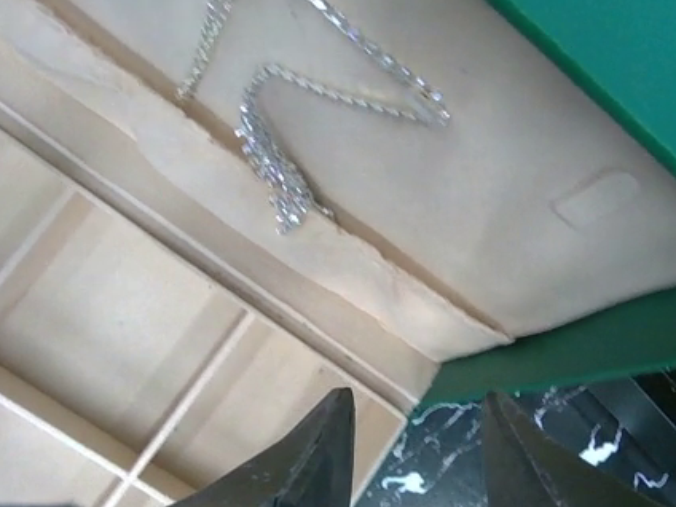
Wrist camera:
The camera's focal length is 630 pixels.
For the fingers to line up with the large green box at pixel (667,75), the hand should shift 4 cm to the right.
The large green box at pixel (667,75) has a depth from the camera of 9 cm.
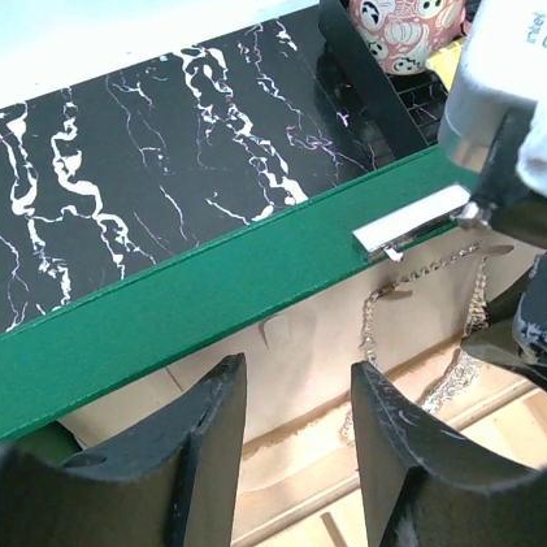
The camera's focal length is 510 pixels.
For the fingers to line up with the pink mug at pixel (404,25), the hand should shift 7 cm to the right.
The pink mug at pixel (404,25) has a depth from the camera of 36 cm.
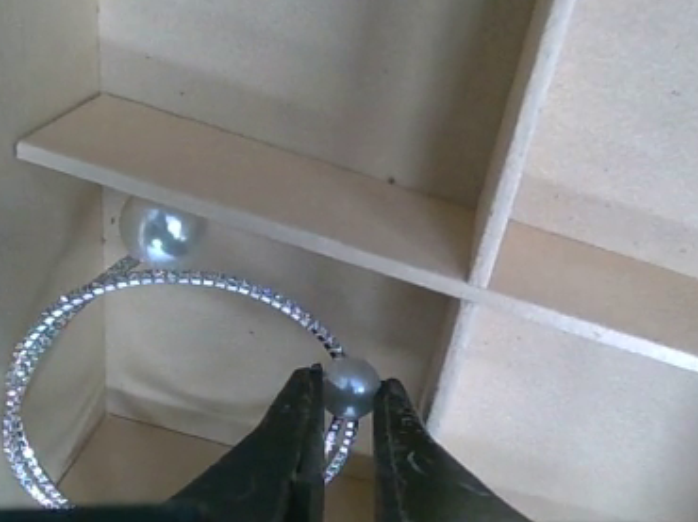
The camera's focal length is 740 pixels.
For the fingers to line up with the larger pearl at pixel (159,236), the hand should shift 4 cm to the left.
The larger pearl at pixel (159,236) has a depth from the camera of 15 cm.
